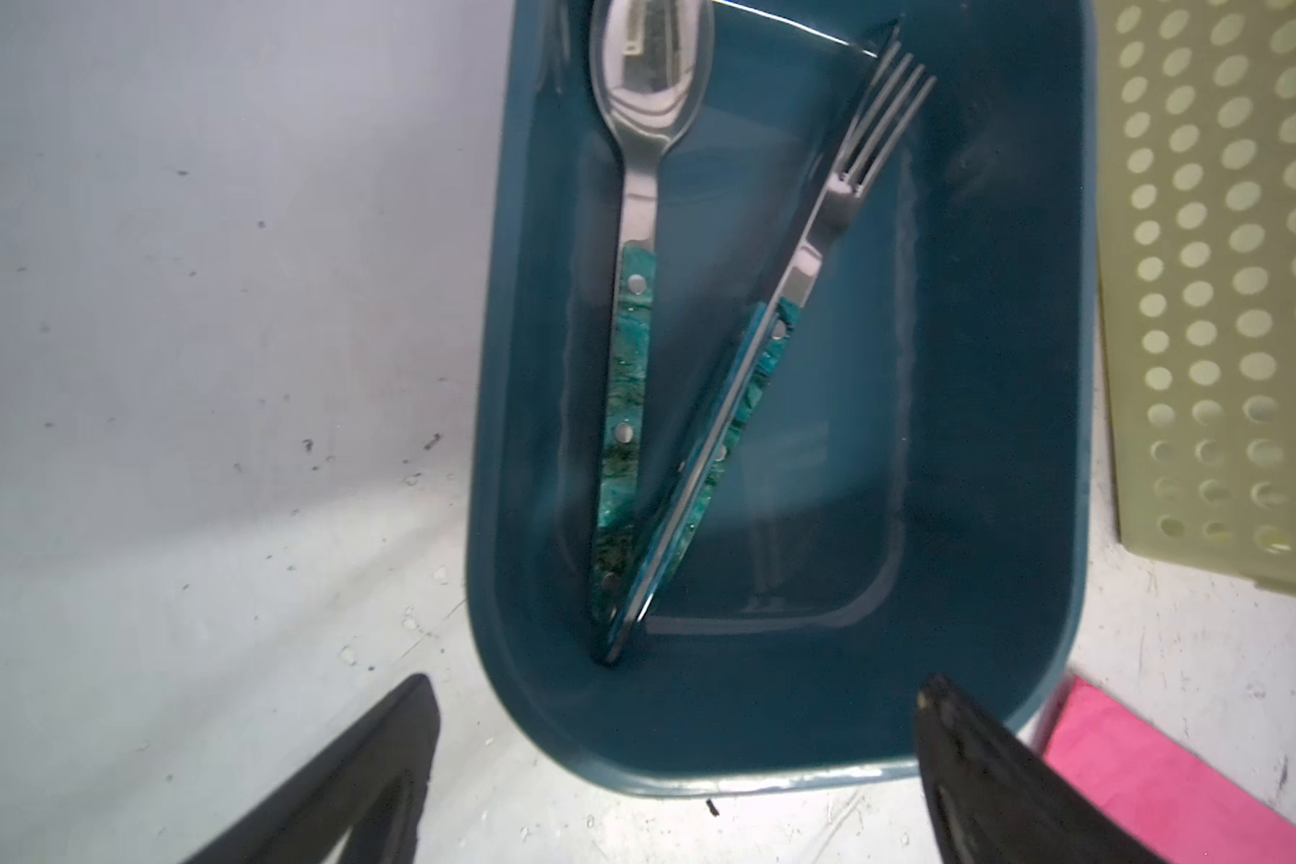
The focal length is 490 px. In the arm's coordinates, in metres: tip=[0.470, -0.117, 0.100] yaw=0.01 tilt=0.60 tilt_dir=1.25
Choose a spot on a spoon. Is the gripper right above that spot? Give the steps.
Spoon: pixel (653, 37)
Going straight down, the gripper lands at: (634, 623)
Error right in the picture ≈ 0.004 m
Error up in the picture ≈ 0.177 m
Picture right, in the arm's axes = (cos(yaw), sin(yaw)) = (cos(0.01), sin(0.01)) = (1.000, 0.010)
Picture up, in the arm's axes = (-sin(yaw), cos(yaw)) = (-0.010, 1.000)
Move = error right × picture right + error up × picture up = 0.004 × (1.000, 0.010) + 0.177 × (-0.010, 1.000) = (0.002, 0.177) m
New position = tip + move = (0.470, -0.117) + (0.002, 0.177) = (0.472, 0.060) m
Distance to move = √(0.002² + 0.177²) = 0.177 m
Lined up (within 0.02 m)? 0.177 ≥ 0.02, so no
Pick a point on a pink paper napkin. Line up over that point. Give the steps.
Pink paper napkin: pixel (1202, 823)
Going straight down, the gripper lands at: (634, 623)
Error right in the picture ≈ 0.277 m
Error up in the picture ≈ -0.111 m
Picture right, in the arm's axes = (cos(yaw), sin(yaw)) = (cos(0.01), sin(0.01)) = (1.000, 0.010)
Picture up, in the arm's axes = (-sin(yaw), cos(yaw)) = (-0.010, 1.000)
Move = error right × picture right + error up × picture up = 0.277 × (1.000, 0.010) + (-0.111) × (-0.010, 1.000) = (0.278, -0.108) m
New position = tip + move = (0.470, -0.117) + (0.278, -0.108) = (0.748, -0.225) m
Distance to move = √(0.278² + (-0.108)²) = 0.298 m
Lined up to begin with (within 0.02 m)? 0.298 ≥ 0.02, so no
